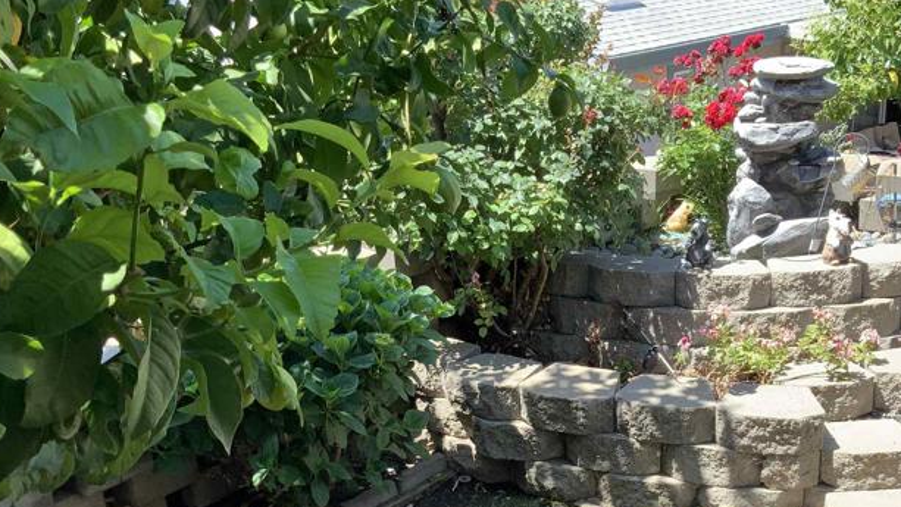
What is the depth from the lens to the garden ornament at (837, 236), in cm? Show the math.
Opposite edges: (842, 207), (833, 265)
Physical span across the view ≈ 25.5 cm
Span in the image = √((842 − 833)² + (265 − 207)²) = 59 px
Focal length ≈ 1260 px
Depth = focal length × physical span ÷ span in the image = 1260 × 25.5 ÷ 59 = 544.6 cm
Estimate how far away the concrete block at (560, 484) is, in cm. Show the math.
Opposite edges: (523, 473), (598, 489)
Physical span across the view ≈ 33.0 cm
Span in the image = √((598 − 523)² + (489 − 473)²) = 77 px
Depth = focal length × physical span ÷ span in the image = 1260 × 33.0 ÷ 77 = 540.0 cm
